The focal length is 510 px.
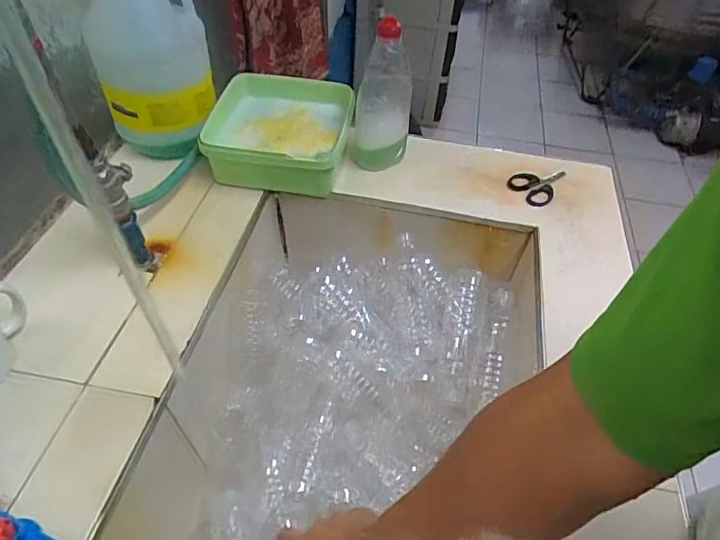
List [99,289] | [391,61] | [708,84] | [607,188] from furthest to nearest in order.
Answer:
1. [708,84]
2. [607,188]
3. [391,61]
4. [99,289]

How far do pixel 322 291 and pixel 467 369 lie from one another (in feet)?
0.731

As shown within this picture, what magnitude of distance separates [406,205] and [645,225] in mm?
1389

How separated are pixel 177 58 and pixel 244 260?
27.4cm

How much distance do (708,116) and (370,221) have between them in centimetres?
178.7

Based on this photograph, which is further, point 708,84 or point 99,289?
point 708,84

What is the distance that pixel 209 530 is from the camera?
0.630 m

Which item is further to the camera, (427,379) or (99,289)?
(427,379)

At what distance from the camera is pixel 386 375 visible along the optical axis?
67.0 cm

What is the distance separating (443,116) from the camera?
2.230 meters

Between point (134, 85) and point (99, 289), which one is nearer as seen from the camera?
point (99, 289)

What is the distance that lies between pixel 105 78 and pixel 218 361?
1.313 ft

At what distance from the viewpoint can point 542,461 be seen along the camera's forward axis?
32.5 centimetres

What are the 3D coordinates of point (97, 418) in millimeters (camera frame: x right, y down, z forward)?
(-254, 145, 516)

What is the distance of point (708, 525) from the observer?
0.409 m

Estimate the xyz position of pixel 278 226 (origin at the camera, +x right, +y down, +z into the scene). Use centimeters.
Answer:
(-12.0, -6.6, 77.9)

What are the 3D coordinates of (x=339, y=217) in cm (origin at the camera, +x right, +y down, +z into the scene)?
(-2.9, -7.8, 76.2)

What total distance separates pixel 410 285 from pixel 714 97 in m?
1.792

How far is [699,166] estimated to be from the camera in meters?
1.935

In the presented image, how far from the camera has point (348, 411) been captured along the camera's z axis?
69.1cm

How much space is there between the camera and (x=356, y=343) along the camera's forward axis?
69.8 centimetres

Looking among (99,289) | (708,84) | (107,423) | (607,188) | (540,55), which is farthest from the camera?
(540,55)

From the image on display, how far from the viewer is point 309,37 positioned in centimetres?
134.4
